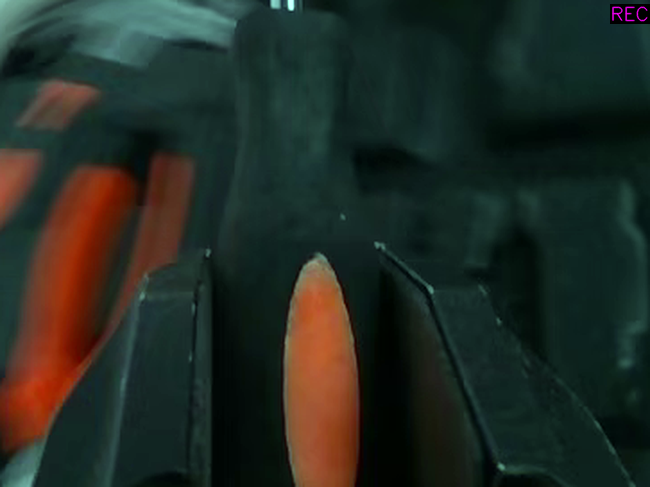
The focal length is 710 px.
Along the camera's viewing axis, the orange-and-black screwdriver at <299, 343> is 3.1 inches out.
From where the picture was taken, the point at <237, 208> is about 3.5 inches away.
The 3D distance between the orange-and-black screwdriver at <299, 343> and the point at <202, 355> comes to 0.5 inches.
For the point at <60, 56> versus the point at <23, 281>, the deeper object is the point at <60, 56>.
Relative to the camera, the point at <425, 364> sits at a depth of 2.9 inches.
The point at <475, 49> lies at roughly 6.9 inches from the camera.
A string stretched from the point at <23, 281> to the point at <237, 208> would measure 4.6 inches.
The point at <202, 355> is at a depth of 2.7 inches.
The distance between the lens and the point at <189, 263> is 3.5 inches.
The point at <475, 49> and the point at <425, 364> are 4.8 inches apart.
